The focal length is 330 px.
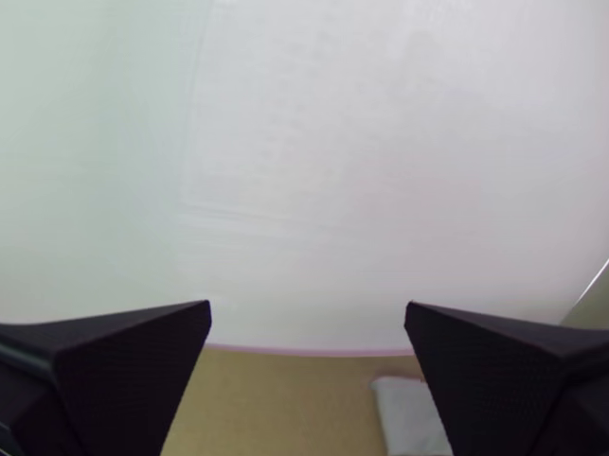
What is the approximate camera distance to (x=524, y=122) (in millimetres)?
402

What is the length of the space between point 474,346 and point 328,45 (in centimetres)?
33.7

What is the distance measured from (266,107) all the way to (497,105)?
12.57 inches

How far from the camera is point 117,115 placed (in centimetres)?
31.8

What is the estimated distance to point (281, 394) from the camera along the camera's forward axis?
1.721 ft

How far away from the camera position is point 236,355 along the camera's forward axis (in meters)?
0.57

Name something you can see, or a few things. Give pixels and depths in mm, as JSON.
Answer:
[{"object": "t-shirt", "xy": [414, 419], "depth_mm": 538}]

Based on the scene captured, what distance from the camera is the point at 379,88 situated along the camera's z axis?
35.2 cm

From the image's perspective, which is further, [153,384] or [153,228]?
[153,228]

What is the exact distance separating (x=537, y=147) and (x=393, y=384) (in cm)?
52.9

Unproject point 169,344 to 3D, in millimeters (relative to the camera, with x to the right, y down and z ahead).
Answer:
(-35, 31, 77)

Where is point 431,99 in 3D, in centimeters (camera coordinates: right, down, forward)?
(15.9, -16.1, 36.8)

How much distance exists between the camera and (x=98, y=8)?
240mm

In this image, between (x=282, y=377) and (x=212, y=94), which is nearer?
(x=212, y=94)

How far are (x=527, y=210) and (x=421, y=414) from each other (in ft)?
1.48

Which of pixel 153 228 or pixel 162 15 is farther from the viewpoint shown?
pixel 153 228

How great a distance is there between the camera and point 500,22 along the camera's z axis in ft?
1.01

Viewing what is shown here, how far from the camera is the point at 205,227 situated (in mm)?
427
